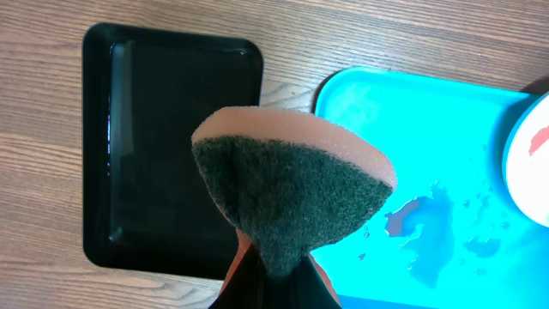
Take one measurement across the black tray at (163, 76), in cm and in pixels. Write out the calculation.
True span ≈ 27.3 cm
Opposite edges: (149, 270), (175, 32)
Span in pixels = √((175 - 149)² + (270 - 32)²) = 239 px
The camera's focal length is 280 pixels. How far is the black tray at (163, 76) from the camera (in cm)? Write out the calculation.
Depth = focal length × true span / span in pixels = 280 × 27.3 / 239 = 32.0 cm
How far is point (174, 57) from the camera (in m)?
0.32
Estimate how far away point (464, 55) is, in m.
0.32
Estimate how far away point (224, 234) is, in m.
0.36
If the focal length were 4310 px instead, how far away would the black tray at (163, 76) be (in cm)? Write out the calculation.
Depth = focal length × true span / span in pixels = 4310 × 27.3 / 239 = 492.3 cm
